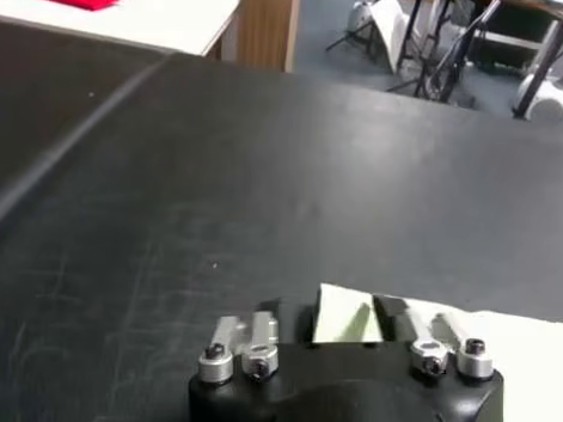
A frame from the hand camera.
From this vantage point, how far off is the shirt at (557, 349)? around 8.9 in
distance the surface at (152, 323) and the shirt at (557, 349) around 9.6 in
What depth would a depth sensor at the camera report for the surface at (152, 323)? around 9.0 in
